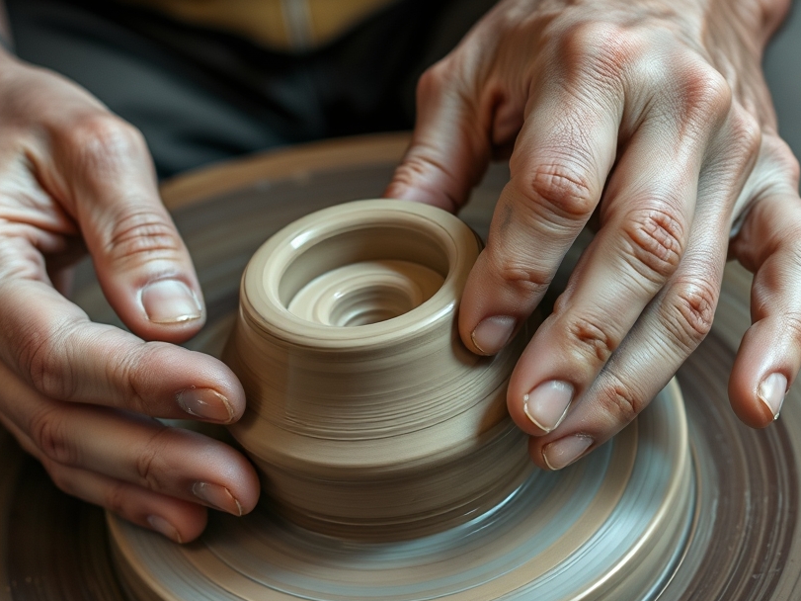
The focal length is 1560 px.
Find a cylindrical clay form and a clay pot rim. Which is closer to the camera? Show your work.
Cylindrical clay form: at (371, 376), depth ≈ 44.5 cm
Clay pot rim: at (331, 228), depth ≈ 49.0 cm
Comparison: 44.5 < 49.0
Answer: cylindrical clay form
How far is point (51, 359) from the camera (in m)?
0.46
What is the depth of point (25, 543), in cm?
50.0
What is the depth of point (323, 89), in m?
0.70
